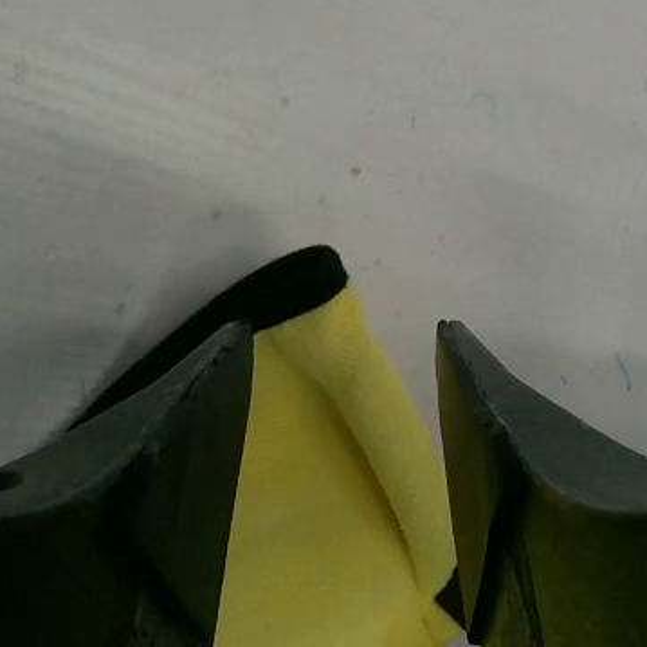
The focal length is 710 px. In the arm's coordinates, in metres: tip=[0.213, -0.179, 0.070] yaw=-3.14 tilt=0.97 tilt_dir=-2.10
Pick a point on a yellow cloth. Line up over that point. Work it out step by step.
Yellow cloth: pixel (343, 534)
Going straight down, the gripper lands at: (224, 298)
Offset right in the image ≈ 0.039 m
Offset up in the image ≈ -0.080 m
Image right, in the arm's axes = (cos(yaw), sin(yaw)) = (cos(-3.14), sin(-3.14)) = (-1.000, -0.002)
Image up, in the arm's axes = (-sin(yaw), cos(yaw)) = (0.002, -1.000)
Move = offset right × image right + offset up × image up = 0.039 × (-1.000, -0.002) + (-0.080) × (0.002, -1.000) = (-0.039, 0.080) m
Goal = tip + move = (0.213, -0.179) + (-0.039, 0.080) = (0.174, -0.099) m
Length of the move = √((-0.039)² + 0.080²) = 0.089 m
Lined up before moving (within 0.02 m)? 0.089 ≥ 0.02, so no
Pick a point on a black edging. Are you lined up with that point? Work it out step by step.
Black edging: pixel (298, 282)
Going straight down, the gripper lands at: (224, 298)
Offset right in the image ≈ 0.019 m
Offset up in the image ≈ 0.004 m
Image right, in the arm's axes = (cos(yaw), sin(yaw)) = (cos(-3.14), sin(-3.14)) = (-1.000, -0.002)
Image up, in the arm's axes = (-sin(yaw), cos(yaw)) = (0.002, -1.000)
Move = offset right × image right + offset up × image up = 0.019 × (-1.000, -0.002) + 0.004 × (0.002, -1.000) = (-0.019, -0.004) m
Goal = tip + move = (0.213, -0.179) + (-0.019, -0.004) = (0.194, -0.183) m
Length of the move = √((-0.019)² + (-0.004)²) = 0.019 m
Lined up (within 0.02 m)? 0.019 < 0.02, so yes
